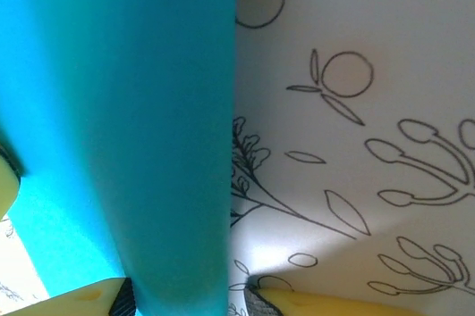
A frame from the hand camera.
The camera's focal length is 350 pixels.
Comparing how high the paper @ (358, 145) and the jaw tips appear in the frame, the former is higher.
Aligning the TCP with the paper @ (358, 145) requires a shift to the right.
